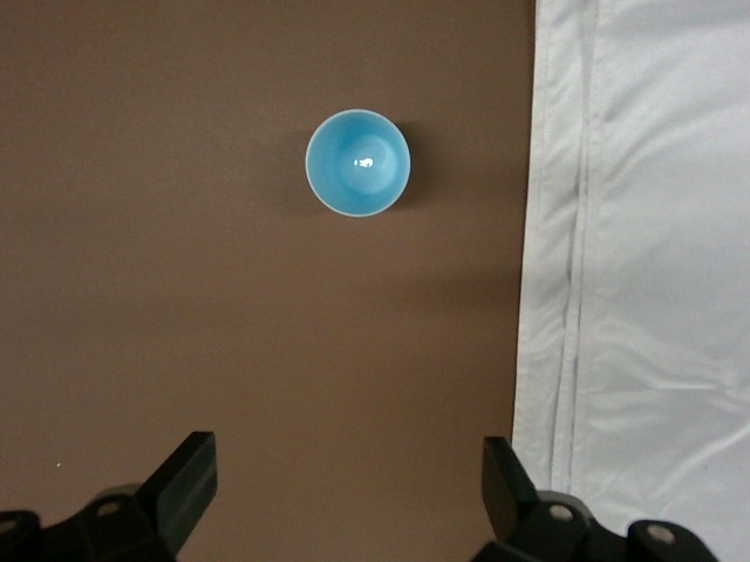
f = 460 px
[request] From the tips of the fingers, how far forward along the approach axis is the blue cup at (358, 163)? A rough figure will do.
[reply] 25 cm
